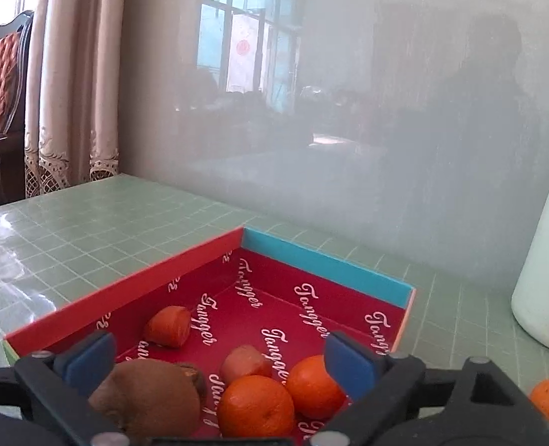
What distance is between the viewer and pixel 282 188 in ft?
1.840

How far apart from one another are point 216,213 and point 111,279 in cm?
22.4

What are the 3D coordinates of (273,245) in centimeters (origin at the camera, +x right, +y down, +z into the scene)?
(-0.1, 1.9, 32.5)

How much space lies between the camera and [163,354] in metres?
0.238

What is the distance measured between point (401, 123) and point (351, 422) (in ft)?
1.491

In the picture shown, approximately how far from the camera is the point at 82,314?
19.2cm

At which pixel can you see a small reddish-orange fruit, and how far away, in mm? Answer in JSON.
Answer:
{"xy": [245, 360], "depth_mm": 206}

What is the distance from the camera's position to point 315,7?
0.471 m

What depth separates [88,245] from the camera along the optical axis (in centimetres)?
37.1

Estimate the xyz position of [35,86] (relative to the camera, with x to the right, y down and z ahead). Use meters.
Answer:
(-0.451, -0.277, 0.580)

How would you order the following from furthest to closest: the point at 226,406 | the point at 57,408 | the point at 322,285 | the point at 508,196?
the point at 508,196, the point at 322,285, the point at 226,406, the point at 57,408

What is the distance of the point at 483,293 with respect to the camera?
1.308ft

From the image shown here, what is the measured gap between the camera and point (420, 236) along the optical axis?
1.552ft

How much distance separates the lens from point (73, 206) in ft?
1.554

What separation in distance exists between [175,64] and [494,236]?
0.577 meters

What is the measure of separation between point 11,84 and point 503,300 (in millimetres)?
1014

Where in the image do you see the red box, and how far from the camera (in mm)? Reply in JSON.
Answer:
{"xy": [125, 287], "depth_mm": 222}

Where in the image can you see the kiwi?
(144, 400)

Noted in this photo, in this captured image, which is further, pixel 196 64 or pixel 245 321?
pixel 196 64

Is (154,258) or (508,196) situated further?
(508,196)
